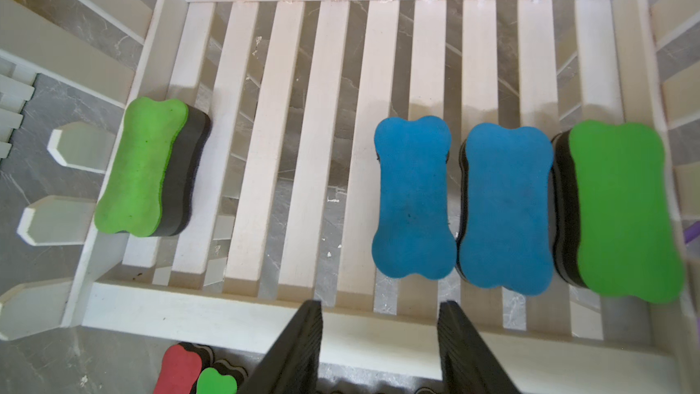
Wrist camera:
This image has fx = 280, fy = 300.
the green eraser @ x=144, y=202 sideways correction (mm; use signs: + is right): -120
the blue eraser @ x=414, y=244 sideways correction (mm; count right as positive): 17
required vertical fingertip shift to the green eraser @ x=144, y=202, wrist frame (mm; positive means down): -6
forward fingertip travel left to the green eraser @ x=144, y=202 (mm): 54
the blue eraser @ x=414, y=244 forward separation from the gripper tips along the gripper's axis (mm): 33
